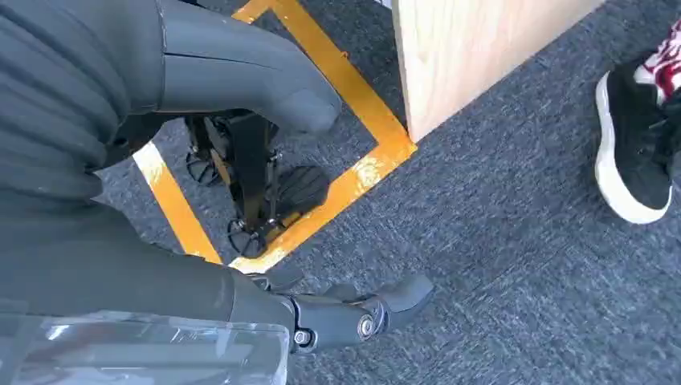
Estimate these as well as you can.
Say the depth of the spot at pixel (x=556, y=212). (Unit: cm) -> 63.0
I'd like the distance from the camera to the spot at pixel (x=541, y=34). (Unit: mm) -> 637
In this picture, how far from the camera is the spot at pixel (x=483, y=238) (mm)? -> 646
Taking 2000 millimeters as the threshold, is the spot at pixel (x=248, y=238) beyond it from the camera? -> No.
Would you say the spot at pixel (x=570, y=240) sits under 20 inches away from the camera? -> No.
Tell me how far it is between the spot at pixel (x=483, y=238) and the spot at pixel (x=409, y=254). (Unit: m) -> 0.140
